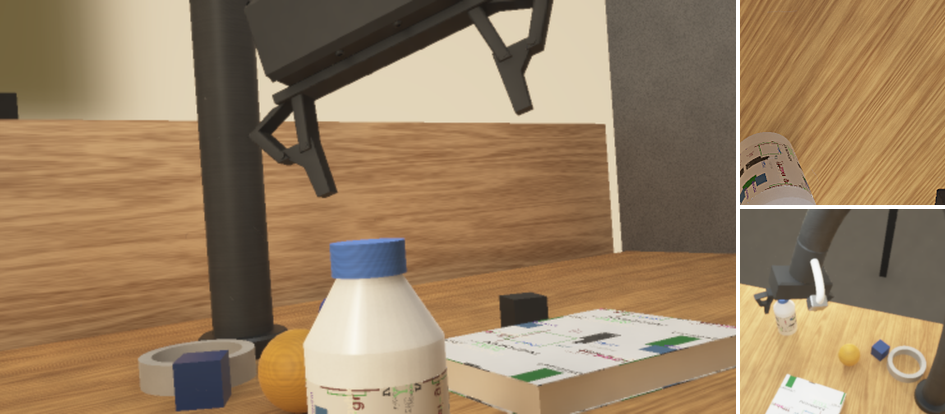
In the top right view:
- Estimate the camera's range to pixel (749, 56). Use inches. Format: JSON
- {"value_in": 10.9}
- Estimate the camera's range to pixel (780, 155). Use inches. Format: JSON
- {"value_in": 11.1}
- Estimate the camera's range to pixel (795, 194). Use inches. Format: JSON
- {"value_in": 9.6}
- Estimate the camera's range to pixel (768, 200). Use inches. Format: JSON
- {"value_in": 9.3}
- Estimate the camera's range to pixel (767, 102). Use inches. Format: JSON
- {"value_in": 11.7}
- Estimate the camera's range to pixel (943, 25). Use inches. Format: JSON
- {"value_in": 12.8}
